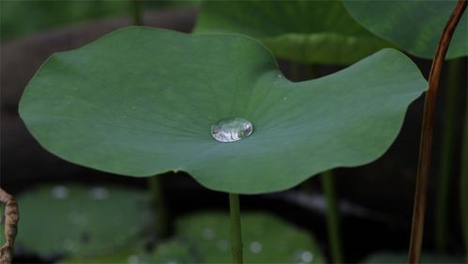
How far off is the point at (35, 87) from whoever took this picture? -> 106.4cm
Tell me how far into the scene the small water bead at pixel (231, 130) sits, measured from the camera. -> 105.8cm
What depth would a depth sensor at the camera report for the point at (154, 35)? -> 113.8cm
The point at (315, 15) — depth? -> 134.7cm
